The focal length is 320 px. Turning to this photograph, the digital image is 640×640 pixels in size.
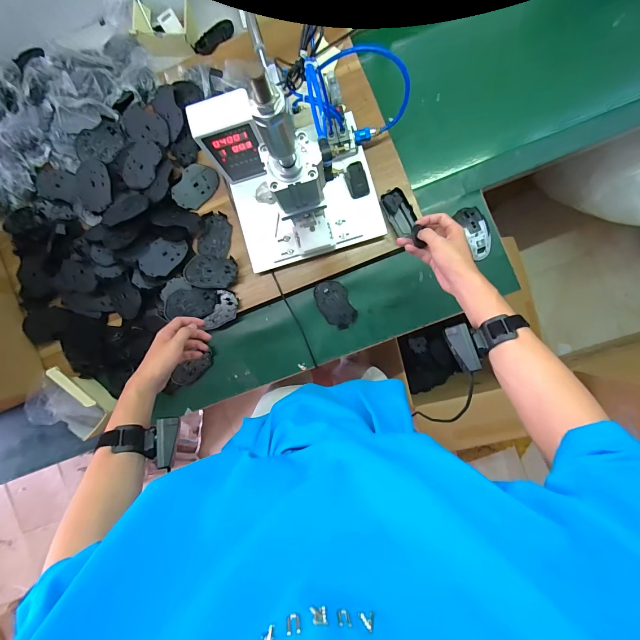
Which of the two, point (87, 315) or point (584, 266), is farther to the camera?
point (584, 266)

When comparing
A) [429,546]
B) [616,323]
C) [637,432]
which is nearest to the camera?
[429,546]

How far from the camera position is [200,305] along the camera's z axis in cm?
74.0

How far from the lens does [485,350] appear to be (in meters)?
0.44

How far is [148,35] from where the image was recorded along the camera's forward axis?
741 millimetres

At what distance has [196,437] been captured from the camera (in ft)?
4.90

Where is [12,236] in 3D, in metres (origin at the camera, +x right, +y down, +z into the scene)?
(-0.757, -0.206, 0.793)

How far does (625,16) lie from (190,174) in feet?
3.36

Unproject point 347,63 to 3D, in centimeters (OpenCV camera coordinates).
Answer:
(6.2, -58.0, 72.8)

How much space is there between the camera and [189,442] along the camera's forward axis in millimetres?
1539

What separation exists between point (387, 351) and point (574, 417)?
75.0 centimetres

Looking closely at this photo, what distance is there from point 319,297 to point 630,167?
95.8 cm

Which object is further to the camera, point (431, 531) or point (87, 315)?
point (87, 315)

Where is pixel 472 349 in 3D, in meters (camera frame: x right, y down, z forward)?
(0.210, 0.041, 0.442)

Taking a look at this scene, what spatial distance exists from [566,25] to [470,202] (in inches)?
19.27

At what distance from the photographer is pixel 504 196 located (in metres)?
1.36

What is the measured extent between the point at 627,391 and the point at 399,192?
100.6 centimetres

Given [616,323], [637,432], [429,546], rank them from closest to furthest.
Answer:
[429,546] → [637,432] → [616,323]

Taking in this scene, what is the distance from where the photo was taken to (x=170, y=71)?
0.74 meters

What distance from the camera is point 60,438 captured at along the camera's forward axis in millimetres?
813

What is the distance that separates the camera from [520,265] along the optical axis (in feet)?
3.89

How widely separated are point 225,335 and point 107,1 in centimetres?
83.5

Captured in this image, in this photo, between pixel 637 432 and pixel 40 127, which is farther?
pixel 637 432
